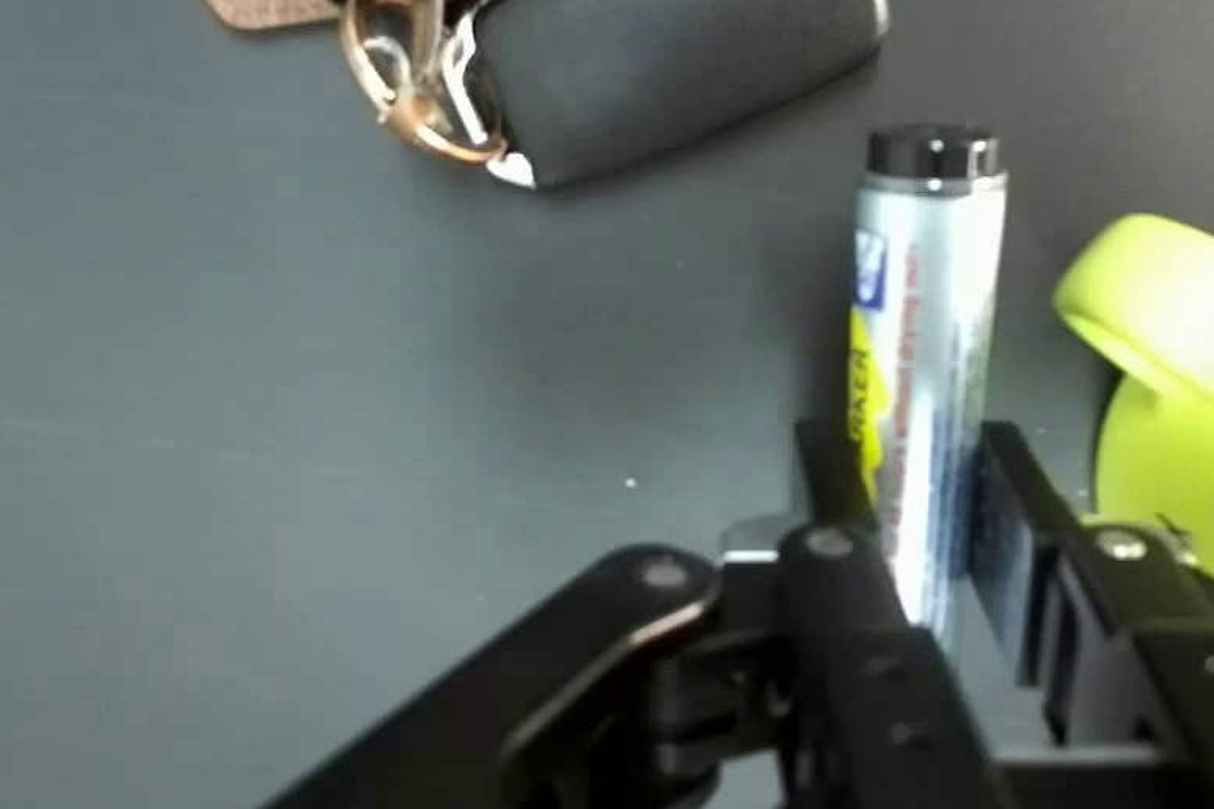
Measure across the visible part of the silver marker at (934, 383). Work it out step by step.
Physical size ~ 1.9 cm
Edge pixels: (849, 377), (985, 387)
Apparent size = sqrt((985 - 849)**2 + (387 - 377)**2) = 136 px
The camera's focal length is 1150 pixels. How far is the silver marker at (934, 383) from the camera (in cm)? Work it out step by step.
Depth = focal length * physical size / apparent size = 1150 * 1.9 / 136 = 16.1 cm
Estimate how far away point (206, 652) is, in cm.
23.2
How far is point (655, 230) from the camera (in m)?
0.213
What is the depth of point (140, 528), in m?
0.225
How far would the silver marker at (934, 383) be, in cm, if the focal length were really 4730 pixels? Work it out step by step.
Depth = focal length * physical size / apparent size = 4730 * 1.9 / 136 = 66.1 cm
